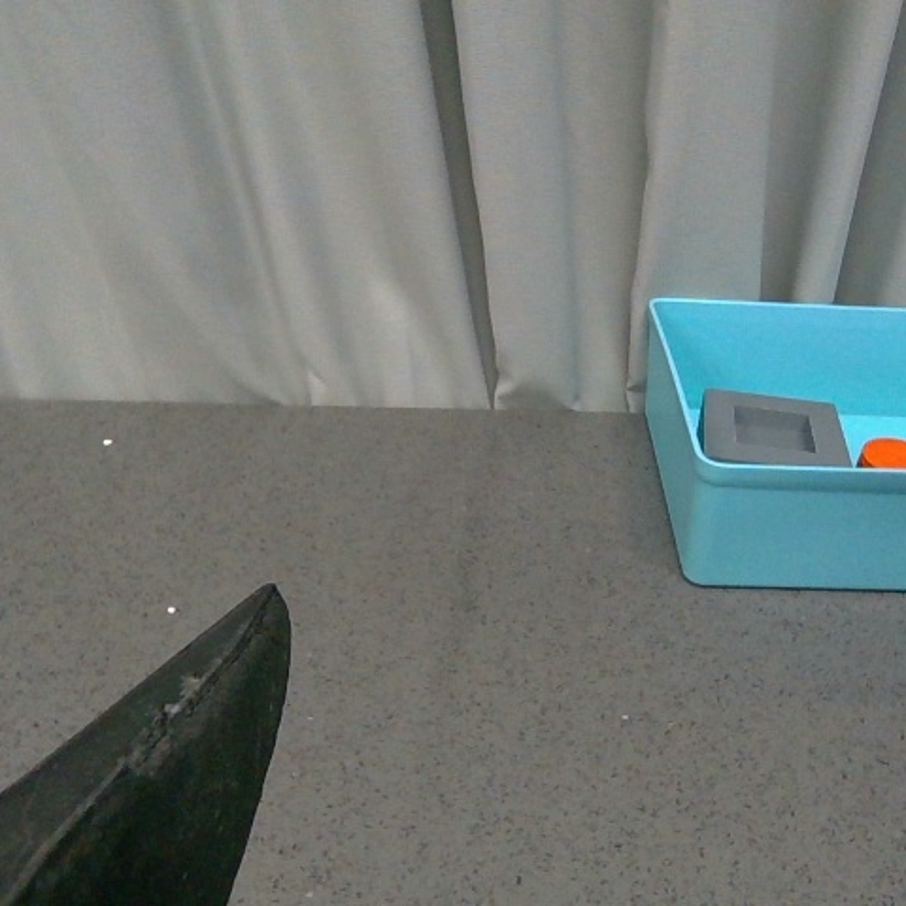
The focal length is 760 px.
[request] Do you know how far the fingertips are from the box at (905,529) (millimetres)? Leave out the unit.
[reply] 410
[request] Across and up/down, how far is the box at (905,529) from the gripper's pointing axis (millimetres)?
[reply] right: 219; down: 191
